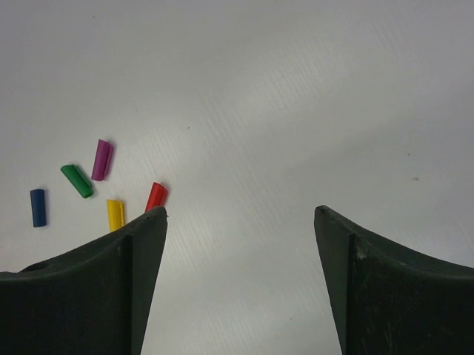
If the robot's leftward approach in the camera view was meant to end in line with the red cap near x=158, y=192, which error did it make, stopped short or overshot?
Stopped short.

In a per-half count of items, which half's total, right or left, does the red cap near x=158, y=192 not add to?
Right.

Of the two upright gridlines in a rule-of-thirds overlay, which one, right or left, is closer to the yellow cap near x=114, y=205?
Left.

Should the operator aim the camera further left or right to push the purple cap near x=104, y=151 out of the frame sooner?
Right.

